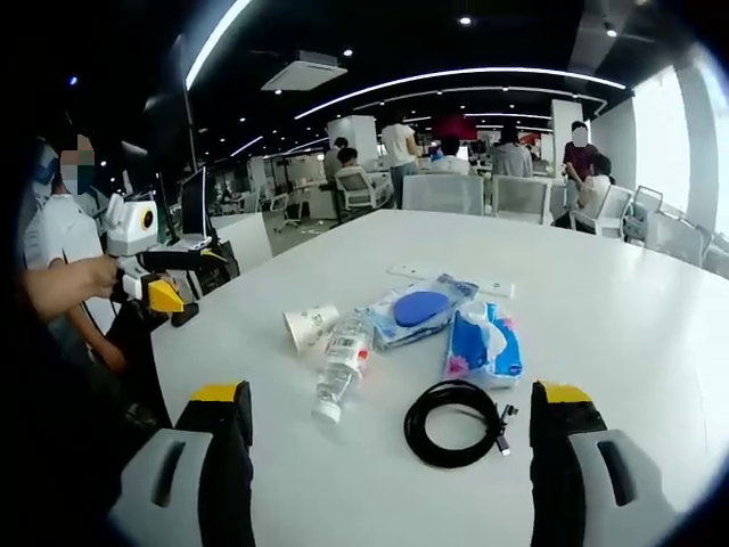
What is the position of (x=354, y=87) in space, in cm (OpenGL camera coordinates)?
(-56.0, 371.9, -357.7)

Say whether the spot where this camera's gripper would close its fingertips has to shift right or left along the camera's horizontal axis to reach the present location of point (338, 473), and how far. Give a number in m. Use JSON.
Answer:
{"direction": "left", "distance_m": 0.060}

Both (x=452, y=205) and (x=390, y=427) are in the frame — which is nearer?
(x=390, y=427)

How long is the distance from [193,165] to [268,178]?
5.54 meters

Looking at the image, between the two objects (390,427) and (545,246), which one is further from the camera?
(545,246)

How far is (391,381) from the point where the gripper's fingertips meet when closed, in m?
0.20

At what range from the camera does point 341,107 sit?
4737 mm

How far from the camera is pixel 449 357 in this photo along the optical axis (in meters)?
0.31

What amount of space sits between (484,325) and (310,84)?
4148mm

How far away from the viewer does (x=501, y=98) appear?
152.95 inches

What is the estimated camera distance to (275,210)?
4.54 meters

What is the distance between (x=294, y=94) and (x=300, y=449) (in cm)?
518.3

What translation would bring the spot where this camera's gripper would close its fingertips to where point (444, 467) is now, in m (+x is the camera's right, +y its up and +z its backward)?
(0.053, -0.142, -0.062)

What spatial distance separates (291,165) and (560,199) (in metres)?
5.65

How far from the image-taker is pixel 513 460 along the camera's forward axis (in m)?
0.18

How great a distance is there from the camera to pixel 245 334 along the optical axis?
1.411 feet

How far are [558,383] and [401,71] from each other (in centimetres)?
460.2

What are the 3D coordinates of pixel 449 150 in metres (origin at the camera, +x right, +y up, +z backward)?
(0.709, 1.382, -2.285)

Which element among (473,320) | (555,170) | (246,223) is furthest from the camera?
(555,170)

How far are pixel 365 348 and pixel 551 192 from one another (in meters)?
2.86

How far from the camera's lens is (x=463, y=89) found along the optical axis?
3707mm

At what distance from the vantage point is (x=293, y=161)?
518.4cm

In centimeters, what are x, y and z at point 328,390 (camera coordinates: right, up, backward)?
(-6.8, -13.8, -27.3)

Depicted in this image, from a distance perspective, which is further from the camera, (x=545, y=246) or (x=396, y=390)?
(x=545, y=246)

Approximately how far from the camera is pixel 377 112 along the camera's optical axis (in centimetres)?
514.5

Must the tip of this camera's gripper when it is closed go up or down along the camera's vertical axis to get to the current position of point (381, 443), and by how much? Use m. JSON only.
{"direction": "down", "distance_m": 0.133}

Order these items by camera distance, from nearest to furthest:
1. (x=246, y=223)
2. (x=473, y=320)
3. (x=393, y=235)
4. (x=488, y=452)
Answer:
(x=488, y=452), (x=473, y=320), (x=393, y=235), (x=246, y=223)
